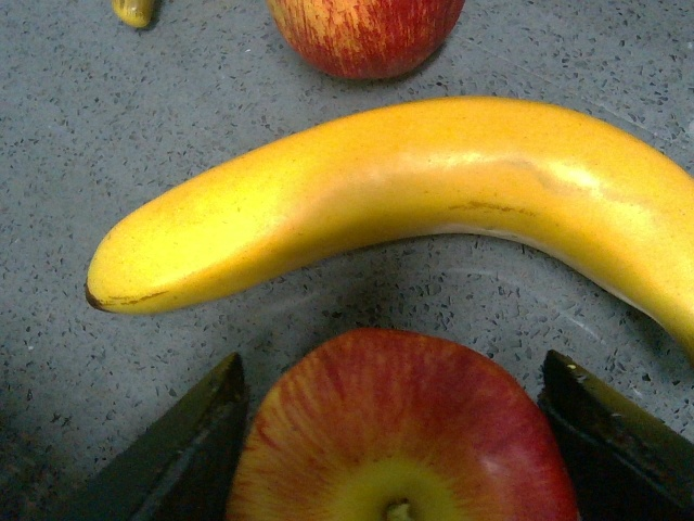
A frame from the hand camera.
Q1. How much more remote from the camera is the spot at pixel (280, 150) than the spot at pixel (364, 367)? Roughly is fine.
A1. 5 cm

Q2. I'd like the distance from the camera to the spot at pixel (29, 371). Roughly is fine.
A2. 15 cm

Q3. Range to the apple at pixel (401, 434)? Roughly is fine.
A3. 7 cm

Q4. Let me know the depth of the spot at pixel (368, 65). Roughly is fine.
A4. 14 cm

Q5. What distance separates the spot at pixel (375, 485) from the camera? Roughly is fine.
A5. 7 cm

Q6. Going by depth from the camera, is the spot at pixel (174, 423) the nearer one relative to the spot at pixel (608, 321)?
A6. yes

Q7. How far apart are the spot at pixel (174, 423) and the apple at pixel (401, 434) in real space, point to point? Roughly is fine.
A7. 4 cm

